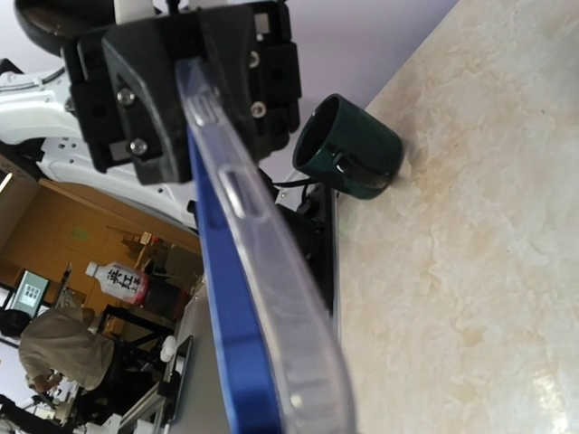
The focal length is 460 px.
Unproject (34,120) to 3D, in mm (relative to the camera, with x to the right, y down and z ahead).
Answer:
(-220, -85, 372)

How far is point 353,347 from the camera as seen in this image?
0.398 m

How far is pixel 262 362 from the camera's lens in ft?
0.227

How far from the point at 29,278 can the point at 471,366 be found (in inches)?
143.45

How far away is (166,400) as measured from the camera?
0.793m

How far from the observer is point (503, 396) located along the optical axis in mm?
242

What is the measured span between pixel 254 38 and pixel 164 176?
0.207 feet

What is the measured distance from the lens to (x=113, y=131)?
7.70 inches

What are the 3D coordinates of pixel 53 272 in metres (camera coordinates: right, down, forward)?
(-3.058, 0.731, 5.699)

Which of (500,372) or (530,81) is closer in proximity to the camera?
(500,372)

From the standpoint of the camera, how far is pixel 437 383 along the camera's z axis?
292mm

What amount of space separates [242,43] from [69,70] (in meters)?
0.076

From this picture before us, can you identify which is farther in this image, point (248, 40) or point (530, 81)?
point (530, 81)

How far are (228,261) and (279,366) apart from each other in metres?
0.025

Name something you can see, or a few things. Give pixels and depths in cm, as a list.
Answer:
- green mug (348, 149): 43.3 cm

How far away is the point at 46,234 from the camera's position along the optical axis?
5995 millimetres

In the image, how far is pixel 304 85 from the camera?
0.619m

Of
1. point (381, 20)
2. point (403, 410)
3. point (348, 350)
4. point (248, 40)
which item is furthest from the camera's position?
point (381, 20)
